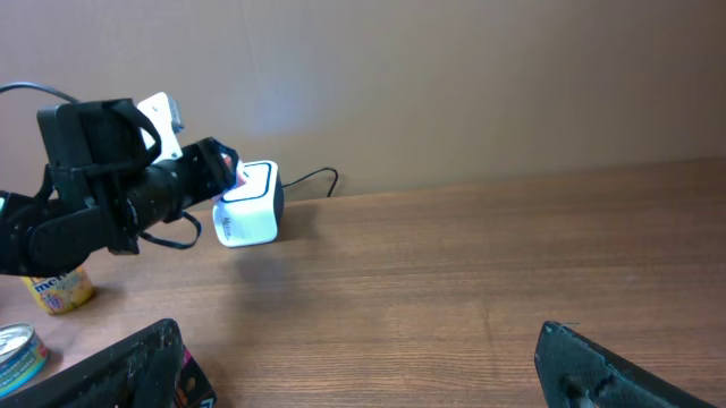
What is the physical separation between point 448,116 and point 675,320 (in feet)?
1.267

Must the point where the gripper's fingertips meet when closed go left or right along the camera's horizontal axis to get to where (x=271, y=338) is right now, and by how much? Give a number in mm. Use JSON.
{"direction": "left", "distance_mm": 86}

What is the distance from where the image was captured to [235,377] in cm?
32.5

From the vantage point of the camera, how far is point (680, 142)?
572mm

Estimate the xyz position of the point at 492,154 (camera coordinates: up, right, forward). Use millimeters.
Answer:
(80, 221, 607)

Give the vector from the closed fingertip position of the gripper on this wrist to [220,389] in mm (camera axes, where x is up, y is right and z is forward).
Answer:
(-126, -120, 221)

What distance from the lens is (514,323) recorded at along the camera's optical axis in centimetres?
33.3

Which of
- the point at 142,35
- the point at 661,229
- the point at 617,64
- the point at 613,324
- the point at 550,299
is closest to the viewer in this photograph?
the point at 613,324

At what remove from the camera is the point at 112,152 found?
1.030ft

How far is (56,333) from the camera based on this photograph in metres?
0.418

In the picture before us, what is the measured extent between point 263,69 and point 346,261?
337mm

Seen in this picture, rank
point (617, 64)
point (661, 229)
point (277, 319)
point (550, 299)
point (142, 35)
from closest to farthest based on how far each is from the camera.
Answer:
point (550, 299)
point (277, 319)
point (661, 229)
point (617, 64)
point (142, 35)

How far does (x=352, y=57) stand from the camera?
1.845 feet

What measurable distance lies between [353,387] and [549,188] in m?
0.430

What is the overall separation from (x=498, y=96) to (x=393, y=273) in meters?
0.334

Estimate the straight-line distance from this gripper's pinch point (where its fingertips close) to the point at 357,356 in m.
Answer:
0.254

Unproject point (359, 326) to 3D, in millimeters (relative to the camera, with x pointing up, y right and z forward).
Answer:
(-121, 0, 359)

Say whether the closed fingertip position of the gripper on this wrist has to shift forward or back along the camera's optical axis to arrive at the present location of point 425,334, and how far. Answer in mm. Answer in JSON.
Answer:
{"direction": "forward", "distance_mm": 243}

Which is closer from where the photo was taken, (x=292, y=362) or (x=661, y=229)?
(x=292, y=362)

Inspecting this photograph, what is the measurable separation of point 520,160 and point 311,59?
37.4 cm

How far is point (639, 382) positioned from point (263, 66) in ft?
1.990

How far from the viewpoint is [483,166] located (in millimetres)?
616

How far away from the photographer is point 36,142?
668mm

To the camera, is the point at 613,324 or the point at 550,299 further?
the point at 550,299

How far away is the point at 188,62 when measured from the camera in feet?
1.927

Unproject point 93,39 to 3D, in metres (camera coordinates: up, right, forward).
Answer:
(0.263, -0.425, 0.583)

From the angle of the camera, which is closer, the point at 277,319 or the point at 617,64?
the point at 277,319
